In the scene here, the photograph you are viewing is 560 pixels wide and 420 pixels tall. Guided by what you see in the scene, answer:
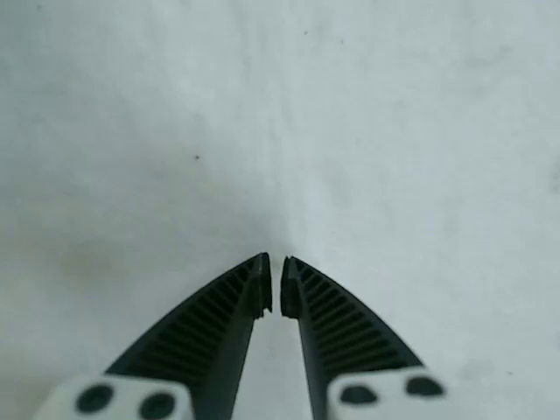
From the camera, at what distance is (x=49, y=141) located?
0.384 ft

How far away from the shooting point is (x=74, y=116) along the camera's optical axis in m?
0.115

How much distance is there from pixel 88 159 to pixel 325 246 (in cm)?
7.8

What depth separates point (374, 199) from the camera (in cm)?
12.7

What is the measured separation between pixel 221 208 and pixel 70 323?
0.220ft

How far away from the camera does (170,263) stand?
0.130 meters

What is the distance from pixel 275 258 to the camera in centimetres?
13.2

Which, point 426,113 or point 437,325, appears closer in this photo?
point 426,113

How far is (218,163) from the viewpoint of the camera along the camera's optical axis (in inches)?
4.77

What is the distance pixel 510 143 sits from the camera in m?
0.123

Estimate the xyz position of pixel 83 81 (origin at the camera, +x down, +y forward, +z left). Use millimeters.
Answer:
(-36, 112, 58)

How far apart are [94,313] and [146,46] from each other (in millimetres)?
88

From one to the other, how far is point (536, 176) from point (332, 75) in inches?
2.89

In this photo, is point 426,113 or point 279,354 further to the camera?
point 279,354

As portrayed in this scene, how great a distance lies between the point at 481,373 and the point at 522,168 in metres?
0.078

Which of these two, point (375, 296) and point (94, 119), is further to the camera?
point (375, 296)

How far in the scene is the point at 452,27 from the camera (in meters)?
0.112

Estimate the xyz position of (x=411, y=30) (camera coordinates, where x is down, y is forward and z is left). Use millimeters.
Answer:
(-51, 112, -35)

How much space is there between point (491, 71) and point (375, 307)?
0.275 feet

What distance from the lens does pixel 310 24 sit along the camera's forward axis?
0.363ft

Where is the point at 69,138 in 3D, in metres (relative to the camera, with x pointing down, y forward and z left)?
(-0.021, 0.117, 0.065)
